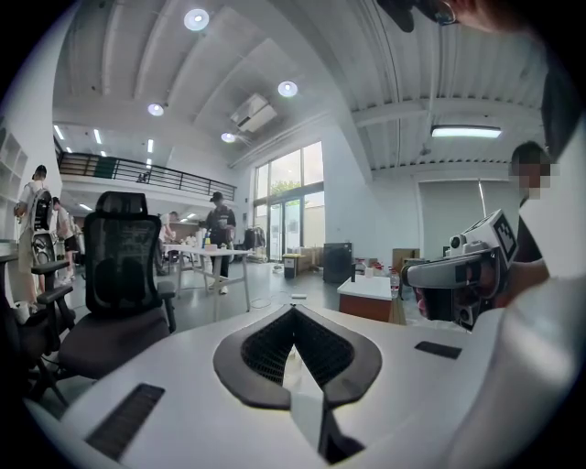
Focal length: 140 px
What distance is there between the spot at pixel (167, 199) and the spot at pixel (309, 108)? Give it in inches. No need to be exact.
That's roughly 244 in.
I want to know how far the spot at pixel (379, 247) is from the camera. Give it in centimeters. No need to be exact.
It's about 294 cm away.
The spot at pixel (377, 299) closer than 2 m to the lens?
Yes
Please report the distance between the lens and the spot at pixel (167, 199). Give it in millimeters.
4121 mm from the camera.
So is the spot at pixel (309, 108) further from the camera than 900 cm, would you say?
No
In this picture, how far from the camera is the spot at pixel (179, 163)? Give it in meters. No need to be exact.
Estimated at 4.47 m.
